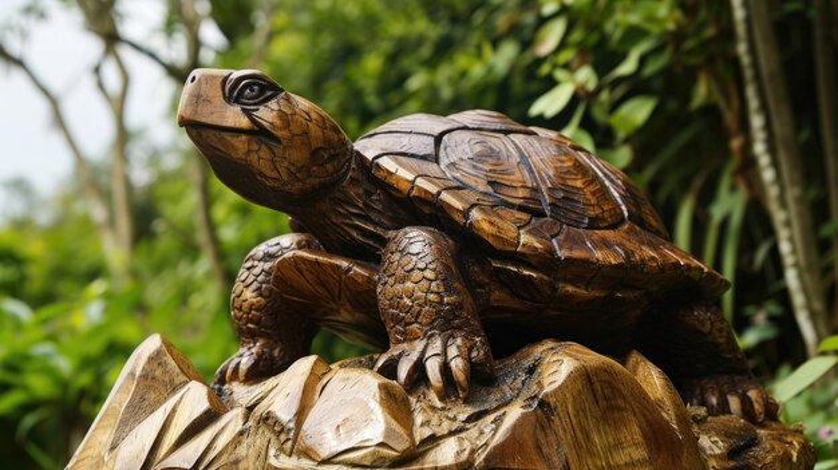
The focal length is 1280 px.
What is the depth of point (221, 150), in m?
1.084
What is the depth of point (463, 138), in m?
1.179
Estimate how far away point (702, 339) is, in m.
1.212
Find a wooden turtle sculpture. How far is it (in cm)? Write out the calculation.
Position in the image: (451, 247)
Endpoints: (178, 122), (773, 399)
Span in the image = √((773 − 178)² + (399 − 122)²) = 656 px
True span ≈ 58.0 cm
Distance from the camera = focal length × true span / span in the image = 1280 × 58.0 / 656 = 113.2 cm
